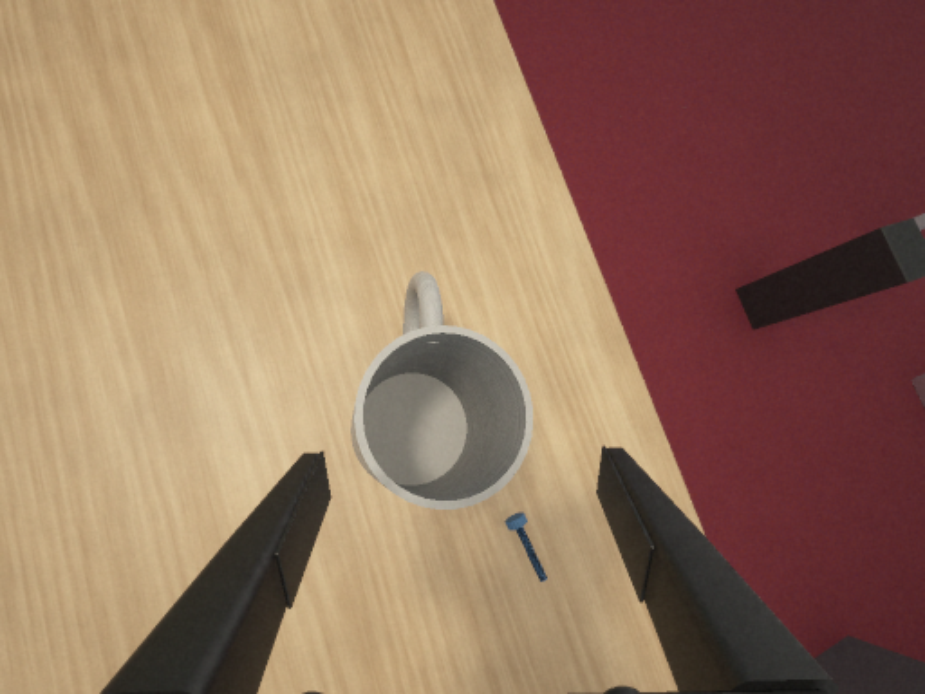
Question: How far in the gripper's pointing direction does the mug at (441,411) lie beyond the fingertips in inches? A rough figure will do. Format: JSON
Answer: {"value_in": 6}

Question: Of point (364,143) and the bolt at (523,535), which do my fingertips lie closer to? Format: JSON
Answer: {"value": "bolt at (523,535)"}

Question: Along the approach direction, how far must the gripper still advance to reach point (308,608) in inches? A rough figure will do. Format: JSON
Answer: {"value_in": 3}

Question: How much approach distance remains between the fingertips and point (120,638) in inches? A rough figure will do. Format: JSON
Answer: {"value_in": 2}

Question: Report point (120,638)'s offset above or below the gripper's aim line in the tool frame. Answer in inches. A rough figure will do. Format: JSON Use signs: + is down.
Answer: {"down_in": 5}

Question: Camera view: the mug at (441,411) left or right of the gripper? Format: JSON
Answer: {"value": "left"}

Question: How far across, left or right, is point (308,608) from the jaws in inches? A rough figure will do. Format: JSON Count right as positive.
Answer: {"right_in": -3}

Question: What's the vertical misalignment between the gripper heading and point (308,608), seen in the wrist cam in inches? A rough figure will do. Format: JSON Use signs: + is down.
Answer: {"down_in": 6}

